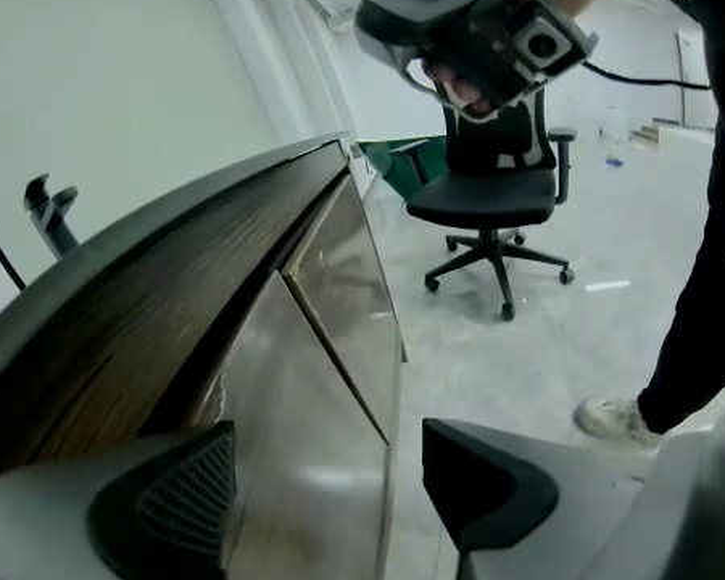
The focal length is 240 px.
I need to know: is the cabinet door at (305, 448) nearer the camera than the point at (221, 401) is? Answer yes or no. Answer: No.
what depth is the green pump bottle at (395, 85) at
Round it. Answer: I can't see the green pump bottle here.
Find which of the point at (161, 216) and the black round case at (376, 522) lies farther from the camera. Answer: I can't tell, because I don't see any black round case.
